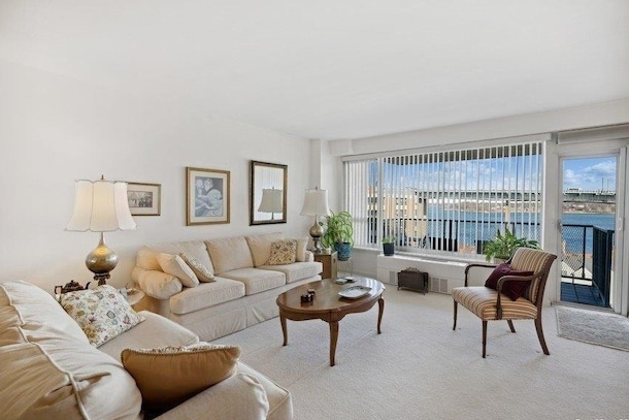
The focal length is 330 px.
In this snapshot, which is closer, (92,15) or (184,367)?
(184,367)

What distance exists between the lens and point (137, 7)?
1.97 metres

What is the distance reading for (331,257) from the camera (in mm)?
5189

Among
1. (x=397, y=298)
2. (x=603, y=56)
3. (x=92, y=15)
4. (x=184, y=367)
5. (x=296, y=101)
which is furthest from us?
(x=397, y=298)

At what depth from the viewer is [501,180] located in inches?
186

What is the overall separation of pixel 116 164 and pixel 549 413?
4.23 meters

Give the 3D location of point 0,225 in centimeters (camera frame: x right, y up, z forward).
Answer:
(-259, -13, 275)

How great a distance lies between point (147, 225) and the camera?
3.76 m

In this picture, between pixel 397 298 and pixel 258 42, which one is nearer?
pixel 258 42

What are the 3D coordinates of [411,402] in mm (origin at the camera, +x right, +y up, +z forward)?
(658, -1300, 2192)

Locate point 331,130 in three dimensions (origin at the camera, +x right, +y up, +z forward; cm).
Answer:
(28, 127, 526)

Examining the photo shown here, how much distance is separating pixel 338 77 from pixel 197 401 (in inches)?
108

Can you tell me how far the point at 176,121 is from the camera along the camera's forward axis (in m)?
4.01

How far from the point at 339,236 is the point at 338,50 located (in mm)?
3719

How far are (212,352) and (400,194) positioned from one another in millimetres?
4936

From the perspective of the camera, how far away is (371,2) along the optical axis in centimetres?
189

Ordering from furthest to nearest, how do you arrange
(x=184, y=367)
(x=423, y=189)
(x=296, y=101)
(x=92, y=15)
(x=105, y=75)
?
(x=423, y=189), (x=296, y=101), (x=105, y=75), (x=92, y=15), (x=184, y=367)

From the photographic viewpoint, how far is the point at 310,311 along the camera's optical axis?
2.73 meters

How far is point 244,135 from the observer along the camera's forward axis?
482 cm

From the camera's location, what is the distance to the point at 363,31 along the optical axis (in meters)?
2.20

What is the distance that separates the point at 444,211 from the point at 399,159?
121cm

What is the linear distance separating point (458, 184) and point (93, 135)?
4.82 meters

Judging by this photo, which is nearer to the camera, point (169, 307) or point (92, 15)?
point (92, 15)
